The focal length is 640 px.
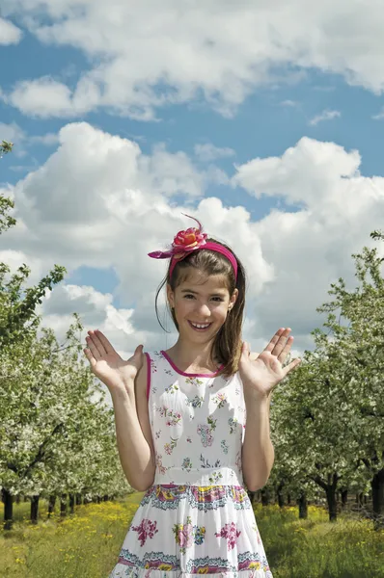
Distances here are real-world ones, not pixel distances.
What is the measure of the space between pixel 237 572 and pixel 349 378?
14.5m

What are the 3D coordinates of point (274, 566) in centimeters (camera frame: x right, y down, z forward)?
(185, 625, 1439)

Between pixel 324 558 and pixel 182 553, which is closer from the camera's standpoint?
pixel 182 553

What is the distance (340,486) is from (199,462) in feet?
75.8

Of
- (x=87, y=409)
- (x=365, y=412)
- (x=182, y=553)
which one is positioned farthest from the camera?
(x=87, y=409)

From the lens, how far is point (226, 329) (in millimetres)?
3812

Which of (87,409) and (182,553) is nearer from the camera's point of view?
(182,553)

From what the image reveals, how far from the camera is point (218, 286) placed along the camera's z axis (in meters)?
3.63

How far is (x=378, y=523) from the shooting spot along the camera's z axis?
51.1ft

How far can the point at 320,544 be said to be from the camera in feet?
51.7

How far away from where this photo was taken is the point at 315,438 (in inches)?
783

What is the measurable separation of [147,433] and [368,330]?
1190 cm

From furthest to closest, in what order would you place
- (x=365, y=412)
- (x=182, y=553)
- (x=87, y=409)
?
1. (x=87, y=409)
2. (x=365, y=412)
3. (x=182, y=553)

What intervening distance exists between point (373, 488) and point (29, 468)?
12116 millimetres

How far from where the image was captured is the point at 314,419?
20969 millimetres

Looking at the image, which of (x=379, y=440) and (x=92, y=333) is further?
(x=379, y=440)

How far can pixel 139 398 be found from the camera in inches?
143

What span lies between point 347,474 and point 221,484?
16.7m

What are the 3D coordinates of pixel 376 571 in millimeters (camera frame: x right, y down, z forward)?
(3217, 4930, 11164)

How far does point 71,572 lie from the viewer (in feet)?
42.7

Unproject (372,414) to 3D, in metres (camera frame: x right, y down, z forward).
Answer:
(4.37, 3.04, 15.48)

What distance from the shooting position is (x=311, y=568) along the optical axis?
12.2 meters

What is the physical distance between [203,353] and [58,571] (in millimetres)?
11056
